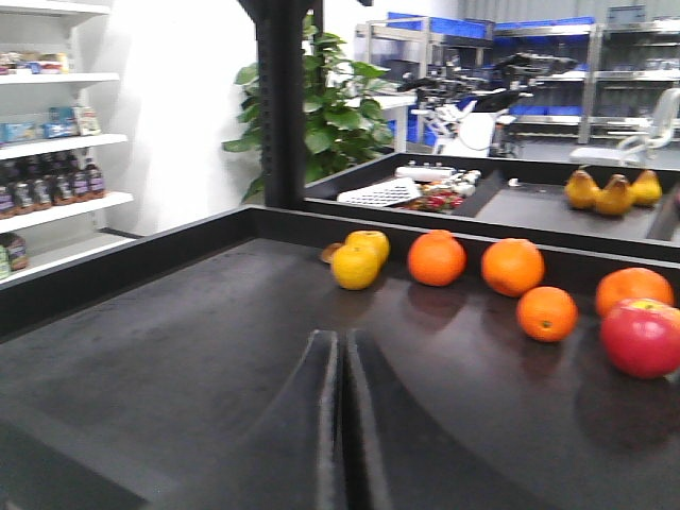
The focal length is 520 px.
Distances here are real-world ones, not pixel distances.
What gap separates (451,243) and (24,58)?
2432 millimetres

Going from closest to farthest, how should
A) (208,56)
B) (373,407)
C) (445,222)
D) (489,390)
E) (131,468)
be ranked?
(373,407) → (131,468) → (489,390) → (445,222) → (208,56)

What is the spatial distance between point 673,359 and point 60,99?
300.5 centimetres

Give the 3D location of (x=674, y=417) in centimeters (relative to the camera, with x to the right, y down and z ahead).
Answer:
(34.0, 17.9, 53.2)

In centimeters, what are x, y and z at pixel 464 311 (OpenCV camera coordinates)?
(18.5, 10.6, 76.1)

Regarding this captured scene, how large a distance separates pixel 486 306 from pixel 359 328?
18.9cm

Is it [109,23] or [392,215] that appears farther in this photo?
[109,23]

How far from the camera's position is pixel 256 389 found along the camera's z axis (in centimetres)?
63.2

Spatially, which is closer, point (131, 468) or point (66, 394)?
point (131, 468)

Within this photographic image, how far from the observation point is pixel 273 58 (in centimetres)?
111.8

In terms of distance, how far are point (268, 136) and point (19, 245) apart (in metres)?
1.87

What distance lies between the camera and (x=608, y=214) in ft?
3.99

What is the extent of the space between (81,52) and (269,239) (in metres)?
2.37

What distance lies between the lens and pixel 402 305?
766mm

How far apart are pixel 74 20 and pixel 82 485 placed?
2.79m

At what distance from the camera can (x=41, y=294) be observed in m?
0.80

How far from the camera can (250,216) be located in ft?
3.94

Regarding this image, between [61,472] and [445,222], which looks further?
[445,222]

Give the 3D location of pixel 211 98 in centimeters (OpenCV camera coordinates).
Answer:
(-64.7, -73.2, 274.5)

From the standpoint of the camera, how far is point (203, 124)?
2.73m

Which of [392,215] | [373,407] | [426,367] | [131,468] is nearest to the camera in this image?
[373,407]

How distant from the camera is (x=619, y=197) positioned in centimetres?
119.6

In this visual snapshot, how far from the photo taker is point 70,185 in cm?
258.8
